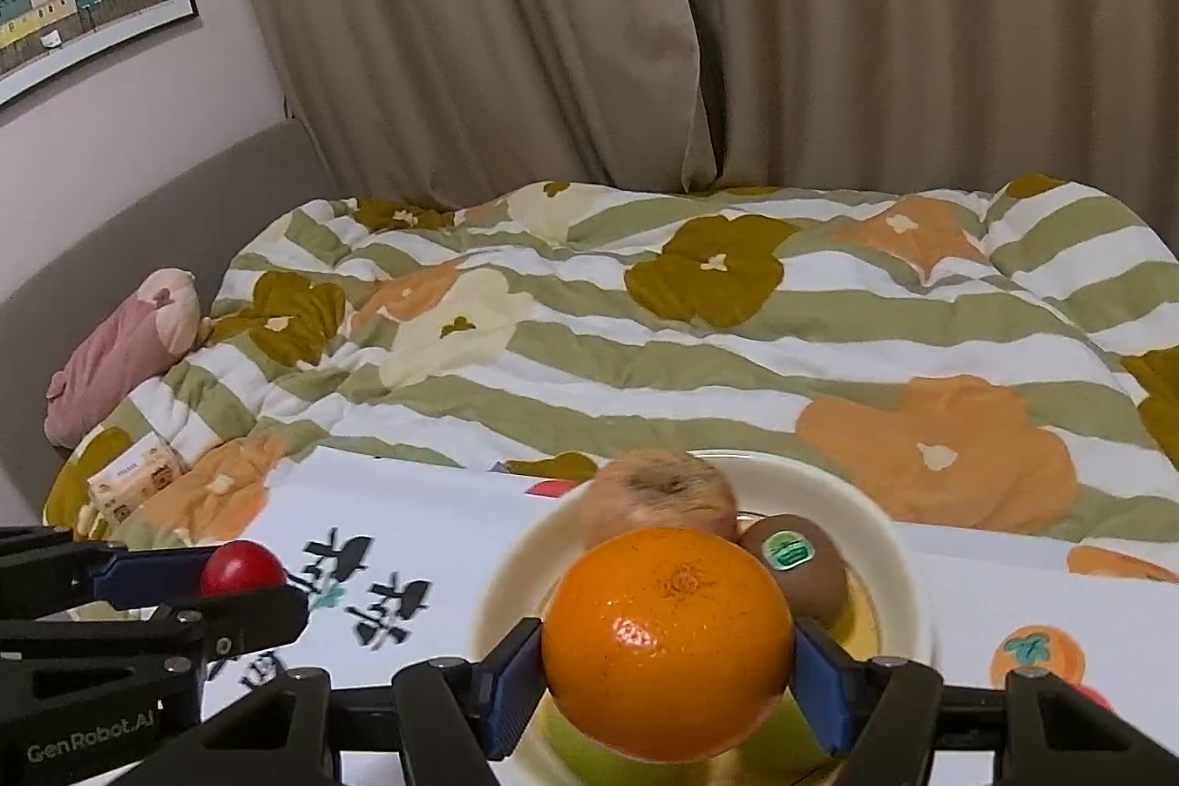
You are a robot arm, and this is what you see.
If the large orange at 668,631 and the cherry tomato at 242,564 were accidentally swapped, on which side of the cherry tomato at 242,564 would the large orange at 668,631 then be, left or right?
left

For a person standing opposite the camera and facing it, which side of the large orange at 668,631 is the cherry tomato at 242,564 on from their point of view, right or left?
right

